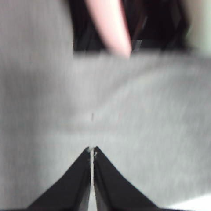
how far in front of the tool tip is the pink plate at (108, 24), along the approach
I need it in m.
0.123
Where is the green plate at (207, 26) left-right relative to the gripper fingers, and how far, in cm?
right: 14.1
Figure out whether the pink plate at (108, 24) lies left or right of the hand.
right
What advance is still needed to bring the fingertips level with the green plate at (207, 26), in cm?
16.1
